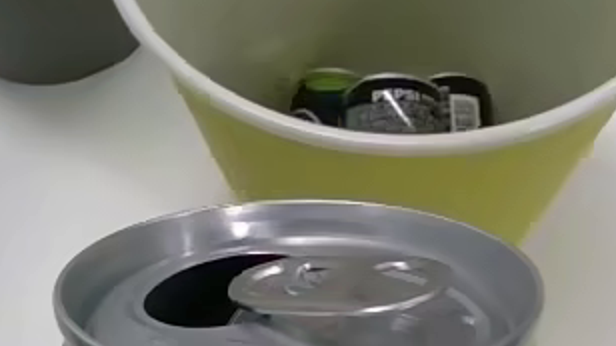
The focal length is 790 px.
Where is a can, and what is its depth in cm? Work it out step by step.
Location: (381, 101)
Edge pixels: (345, 103), (443, 103)
Size in the image = 443 - 345 = 98 px
Actual size ≈ 5.3 cm
Distance = focal length * actual size / size in the image = 790 * 5.3 / 98 = 42.7 cm
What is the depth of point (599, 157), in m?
0.46
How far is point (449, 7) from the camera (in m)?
0.42
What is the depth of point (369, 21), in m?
0.44
